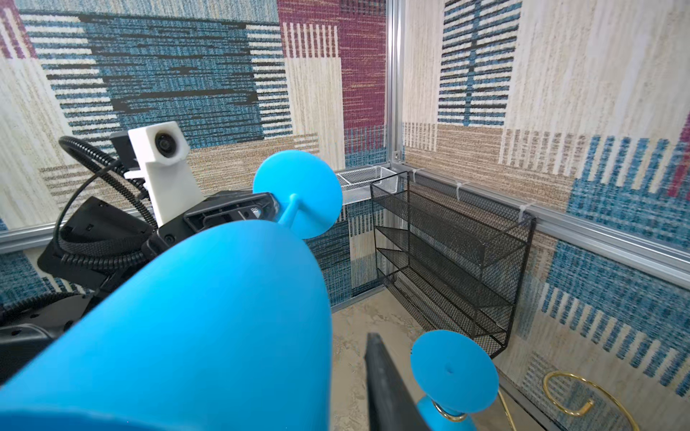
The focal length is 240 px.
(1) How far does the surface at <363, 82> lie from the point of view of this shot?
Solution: about 63.8 cm
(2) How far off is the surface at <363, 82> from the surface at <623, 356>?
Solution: about 70.1 cm
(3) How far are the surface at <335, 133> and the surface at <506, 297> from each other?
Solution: about 52.3 cm
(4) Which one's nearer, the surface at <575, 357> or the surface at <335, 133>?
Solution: the surface at <575, 357>
